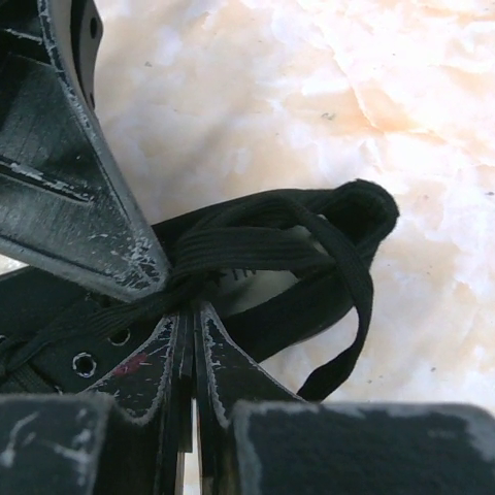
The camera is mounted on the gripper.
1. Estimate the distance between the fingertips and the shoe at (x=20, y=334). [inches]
2.7 in
